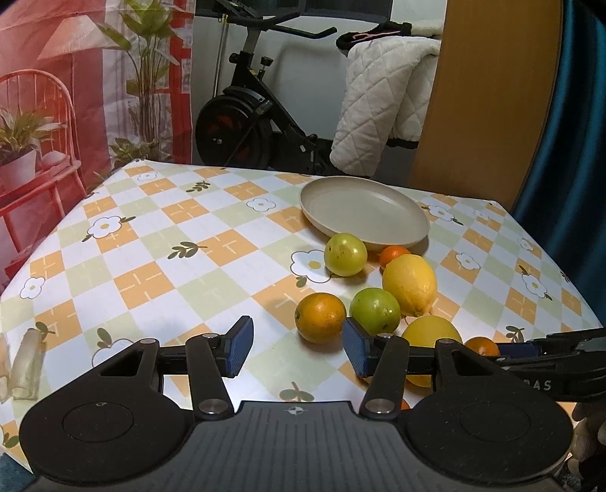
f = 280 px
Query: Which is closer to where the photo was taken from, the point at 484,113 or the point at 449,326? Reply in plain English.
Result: The point at 449,326 is closer.
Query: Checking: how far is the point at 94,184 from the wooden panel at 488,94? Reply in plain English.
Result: It's about 117.5 centimetres.
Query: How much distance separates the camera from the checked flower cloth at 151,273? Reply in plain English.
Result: 28.3 centimetres, roughly.
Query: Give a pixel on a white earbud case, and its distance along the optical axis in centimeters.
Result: No white earbud case in view, so I can't say.
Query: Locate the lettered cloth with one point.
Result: I don't see a lettered cloth.
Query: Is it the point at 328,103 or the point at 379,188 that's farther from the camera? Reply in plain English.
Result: The point at 328,103 lies farther out.
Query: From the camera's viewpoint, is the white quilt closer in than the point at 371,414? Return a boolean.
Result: False
